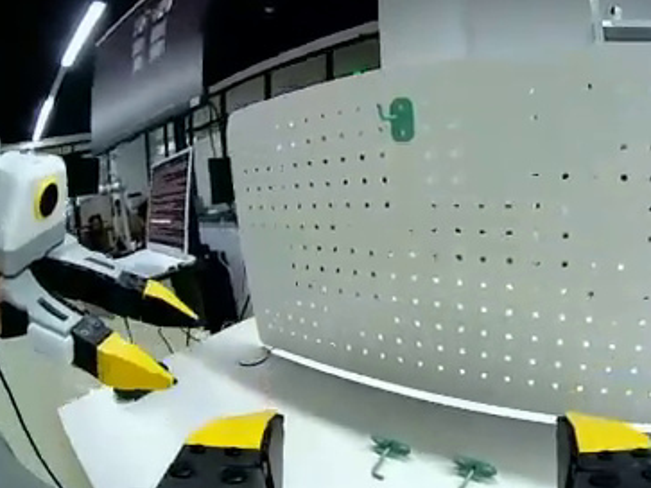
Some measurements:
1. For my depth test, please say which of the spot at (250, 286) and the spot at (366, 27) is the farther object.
spot at (366, 27)
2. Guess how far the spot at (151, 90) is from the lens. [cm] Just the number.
72.7
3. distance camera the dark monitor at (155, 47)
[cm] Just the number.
70.1
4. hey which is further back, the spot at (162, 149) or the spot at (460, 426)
spot at (162, 149)
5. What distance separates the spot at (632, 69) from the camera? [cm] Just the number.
20.0
